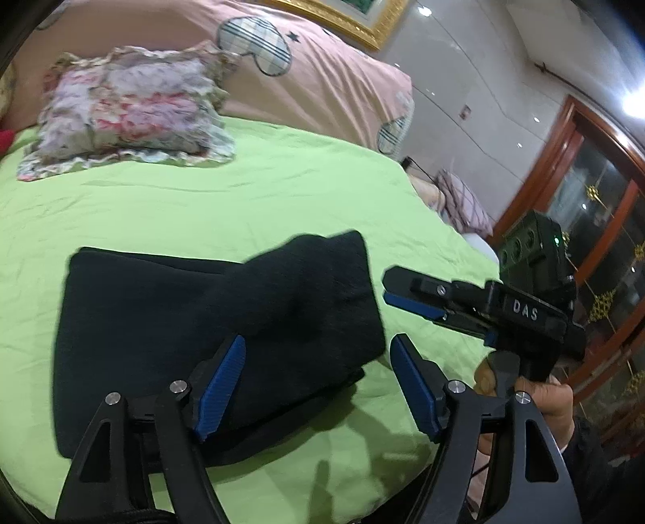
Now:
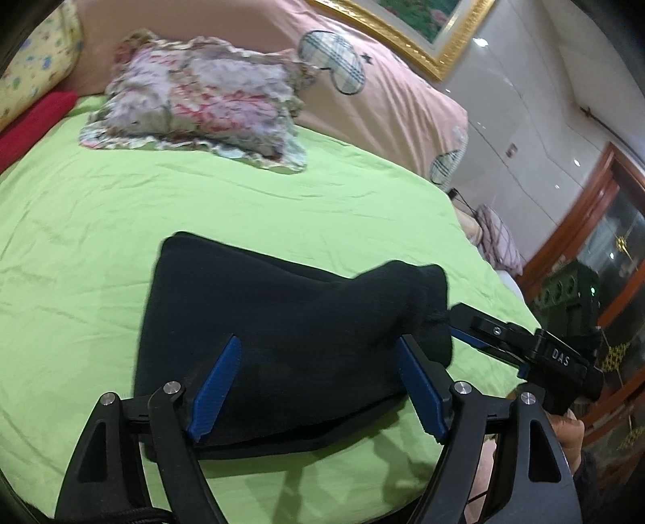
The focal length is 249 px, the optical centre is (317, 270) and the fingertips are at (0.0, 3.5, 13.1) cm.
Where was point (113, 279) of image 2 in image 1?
[44, 306]
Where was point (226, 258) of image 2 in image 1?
[119, 266]
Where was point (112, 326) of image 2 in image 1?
[47, 351]
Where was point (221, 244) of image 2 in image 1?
[116, 253]
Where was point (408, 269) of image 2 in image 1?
[310, 242]
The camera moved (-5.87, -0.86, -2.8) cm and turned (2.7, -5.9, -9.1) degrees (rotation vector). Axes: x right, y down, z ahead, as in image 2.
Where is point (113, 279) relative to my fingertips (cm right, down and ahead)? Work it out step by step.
Same point in image 1: (44, 306)
Lens distortion: too large to triangulate
Estimated depth ≈ 17.7 cm
Right of the camera ≈ -19.5 cm
Down from the camera ≈ 0.8 cm
From the fingertips = (right, down, depth) - fingertips = (-19.5, 0.8, 17.7) - (0.0, 3.5, 13.1) = (-19.5, -2.7, 4.6) cm
Between the fingers? no
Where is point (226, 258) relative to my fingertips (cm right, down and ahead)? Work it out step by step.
Same point in image 1: (119, 266)
Lens distortion: too large to triangulate
Estimated depth ≈ 17.4 cm
Right of the camera ≈ -6.7 cm
Down from the camera ≈ -0.9 cm
From the fingertips = (right, down, depth) - fingertips = (-6.7, -0.9, 17.4) - (0.0, 3.5, 13.1) = (-6.7, -4.4, 4.3) cm
Between the fingers? no
